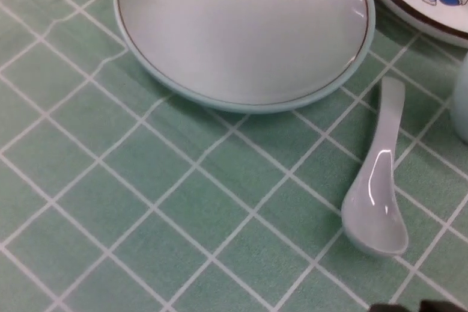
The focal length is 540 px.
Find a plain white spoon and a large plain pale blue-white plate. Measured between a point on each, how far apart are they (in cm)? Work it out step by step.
Plain white spoon: at (373, 223), depth ≈ 33.7 cm
Large plain pale blue-white plate: at (253, 42), depth ≈ 38.3 cm
Offset in the image plane ≈ 14.4 cm
Depth offset = 38.3 − 33.7 = 4.6 cm
Distance = √(offset in the image plane² + depth offset²) = √(14.4² + 4.6²) = 15.1 cm
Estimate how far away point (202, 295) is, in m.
0.318
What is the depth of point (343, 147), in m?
0.366
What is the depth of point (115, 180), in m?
0.343
